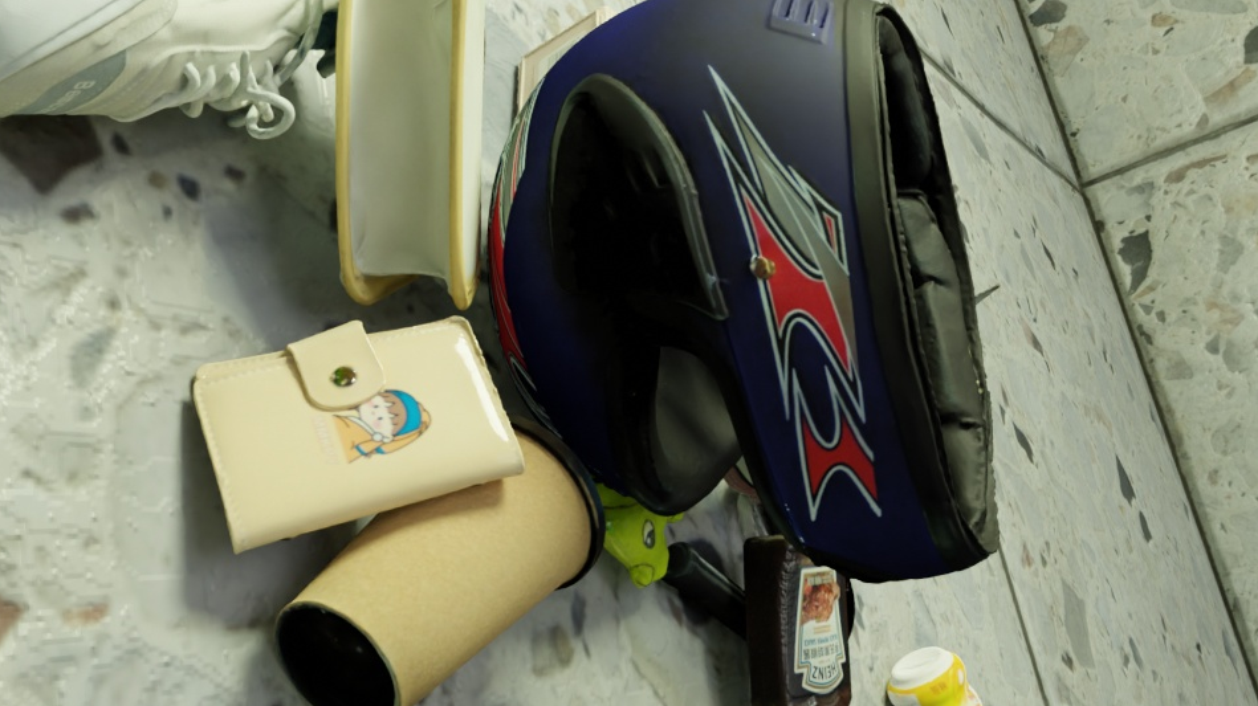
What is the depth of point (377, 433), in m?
0.481
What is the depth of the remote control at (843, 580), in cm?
88.1
